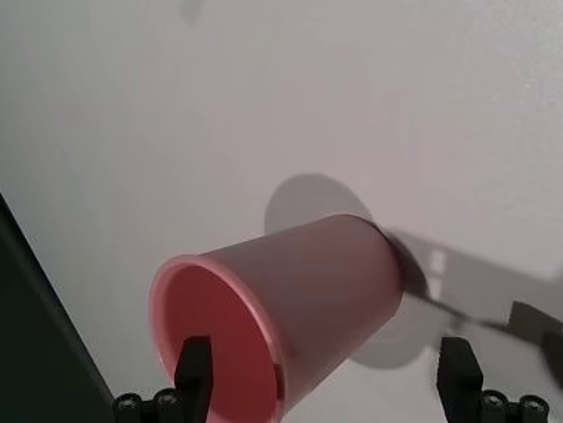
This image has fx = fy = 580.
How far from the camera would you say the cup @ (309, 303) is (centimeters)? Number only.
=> 18.6
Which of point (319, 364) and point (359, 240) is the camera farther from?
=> point (359, 240)
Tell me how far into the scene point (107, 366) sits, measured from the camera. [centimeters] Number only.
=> 45.0
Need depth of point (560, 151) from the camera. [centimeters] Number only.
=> 17.9
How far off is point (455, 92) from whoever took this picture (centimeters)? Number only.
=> 19.8
